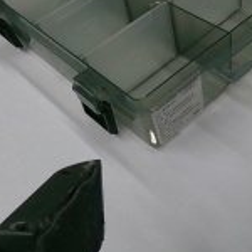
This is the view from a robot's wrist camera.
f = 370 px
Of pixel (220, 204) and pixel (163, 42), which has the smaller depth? pixel (220, 204)
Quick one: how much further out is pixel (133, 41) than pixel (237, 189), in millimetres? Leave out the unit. 41
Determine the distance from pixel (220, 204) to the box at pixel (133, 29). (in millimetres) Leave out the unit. 108
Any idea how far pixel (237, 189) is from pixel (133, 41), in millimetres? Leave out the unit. 103
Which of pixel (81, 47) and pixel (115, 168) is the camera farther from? pixel (81, 47)
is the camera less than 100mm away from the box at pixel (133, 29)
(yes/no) No.
